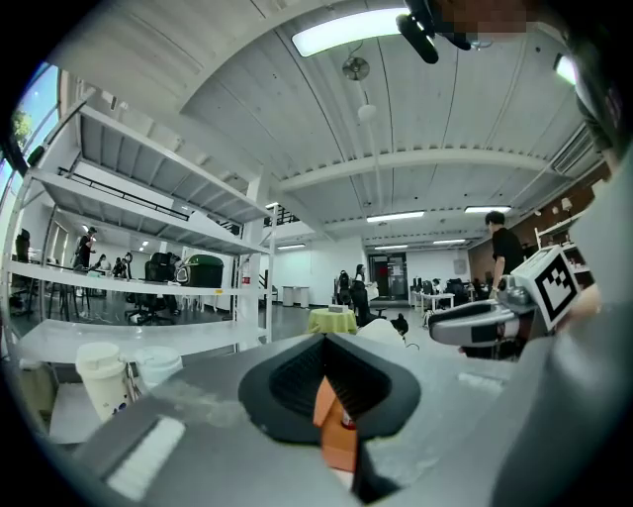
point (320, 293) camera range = 4586 mm
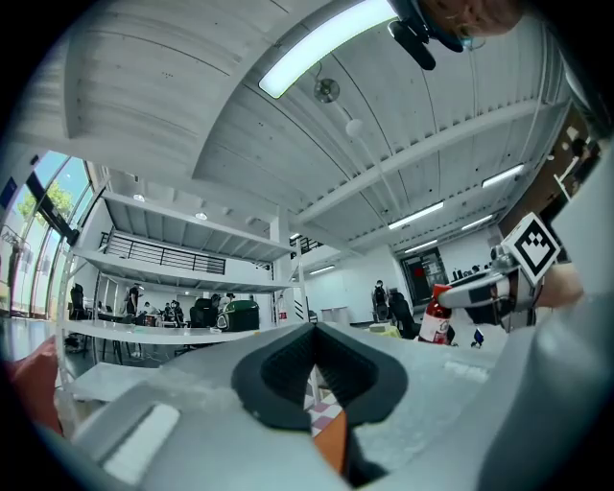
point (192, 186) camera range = 1417 mm
